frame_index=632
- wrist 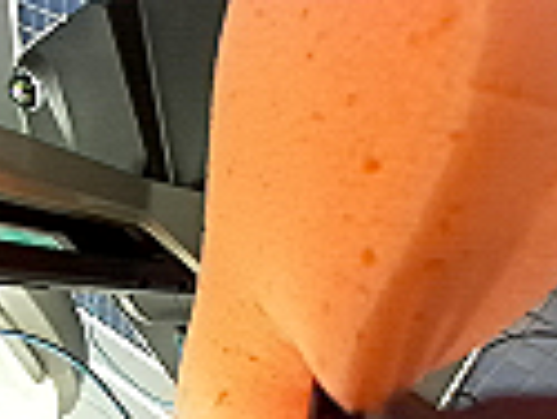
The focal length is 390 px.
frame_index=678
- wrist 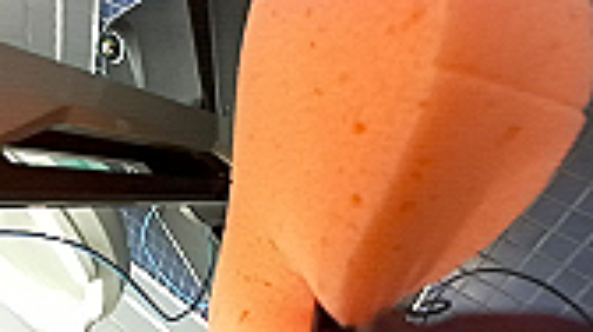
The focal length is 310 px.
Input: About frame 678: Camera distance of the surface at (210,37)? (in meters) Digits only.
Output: 0.491
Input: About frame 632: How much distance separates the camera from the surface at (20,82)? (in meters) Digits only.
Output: 0.510
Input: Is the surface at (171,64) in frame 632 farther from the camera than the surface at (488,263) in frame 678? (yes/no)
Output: No
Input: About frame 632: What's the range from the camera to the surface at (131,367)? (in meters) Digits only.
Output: 1.175
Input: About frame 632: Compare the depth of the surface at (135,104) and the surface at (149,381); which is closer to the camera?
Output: surface at (135,104)
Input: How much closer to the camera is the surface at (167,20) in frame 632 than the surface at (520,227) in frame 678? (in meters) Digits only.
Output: 0.173
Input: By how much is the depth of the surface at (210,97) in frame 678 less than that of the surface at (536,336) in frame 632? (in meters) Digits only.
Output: 0.173
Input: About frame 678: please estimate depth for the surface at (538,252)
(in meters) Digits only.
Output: 0.619
